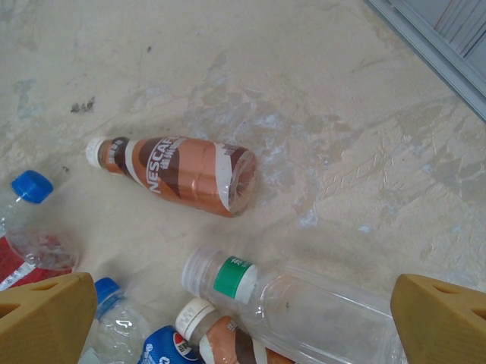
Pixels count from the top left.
If the hand sits mid-frame, which side of it, left or right, has more room to spare because of the blue cap at pixel (31, 186)? Right
If I tell a helper to swap the blue cap at pixel (31, 186) with the brown Nescafe bottle at pixel (208, 176), in which direction would they carry the blue cap at pixel (31, 186) across the image, left or right? Right
